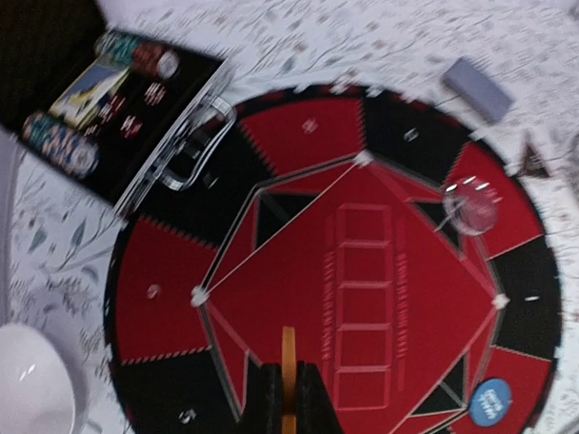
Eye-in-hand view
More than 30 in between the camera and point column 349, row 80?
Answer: No
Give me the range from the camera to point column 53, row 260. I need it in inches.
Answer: 11.0 in
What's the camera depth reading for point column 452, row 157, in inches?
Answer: 12.6 in
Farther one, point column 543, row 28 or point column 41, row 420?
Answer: Point column 543, row 28
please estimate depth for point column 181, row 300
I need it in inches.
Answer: 10.6 in
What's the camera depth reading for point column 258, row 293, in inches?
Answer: 10.7 in
